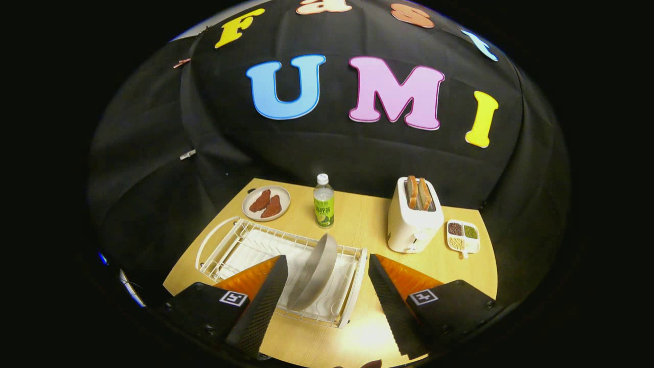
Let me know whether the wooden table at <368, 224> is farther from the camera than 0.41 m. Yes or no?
yes
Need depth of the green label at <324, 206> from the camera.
0.463 m
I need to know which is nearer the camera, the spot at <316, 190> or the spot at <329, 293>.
the spot at <329, 293>
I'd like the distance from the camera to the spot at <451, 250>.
0.408 m
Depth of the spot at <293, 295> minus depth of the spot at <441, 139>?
-0.191 m
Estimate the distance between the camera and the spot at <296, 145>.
0.653 m
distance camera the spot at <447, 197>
0.678 m
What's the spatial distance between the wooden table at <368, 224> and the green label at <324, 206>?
0.178 m
